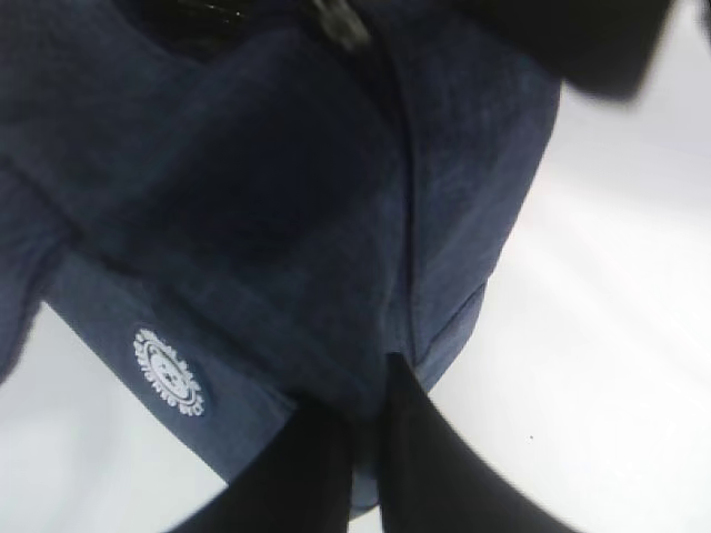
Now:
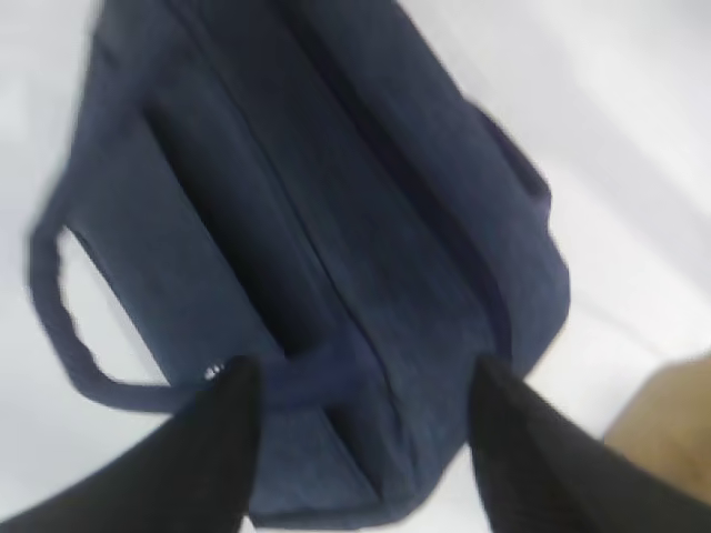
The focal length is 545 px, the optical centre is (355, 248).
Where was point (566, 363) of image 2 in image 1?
[691, 366]
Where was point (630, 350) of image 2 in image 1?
out of view
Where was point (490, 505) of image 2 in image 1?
on the gripper
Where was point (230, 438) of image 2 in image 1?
on the gripper
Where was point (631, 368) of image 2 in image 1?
out of view
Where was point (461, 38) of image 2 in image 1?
out of view
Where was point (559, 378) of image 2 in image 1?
[687, 387]
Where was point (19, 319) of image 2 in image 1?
out of view
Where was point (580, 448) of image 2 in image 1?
on the gripper
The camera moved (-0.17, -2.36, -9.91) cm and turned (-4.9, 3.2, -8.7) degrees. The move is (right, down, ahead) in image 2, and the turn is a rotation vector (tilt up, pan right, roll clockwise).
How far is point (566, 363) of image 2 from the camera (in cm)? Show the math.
Same point in image 1: (691, 366)
Lens distortion: small
Without the rotation = (691, 366) rotated by (4.9, -3.2, 8.7) degrees = (628, 360)
Shift in x = 628 − 566 = 62 px
Pixels from centre = 628 − 355 = 273 px
Depth = (focal length × move right − pixels from centre × move ahead) ÷ shift = (545 × (-0.17) − 273 × (-9.91)) ÷ 62 = (-92.65 − (-2705.43)) ÷ 62 = 2612.78 ÷ 62 = 42.1 cm
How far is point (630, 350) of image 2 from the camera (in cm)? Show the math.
Same point in image 1: out of view, so can't triangulate
Depth by eye ≈ 43.5 cm
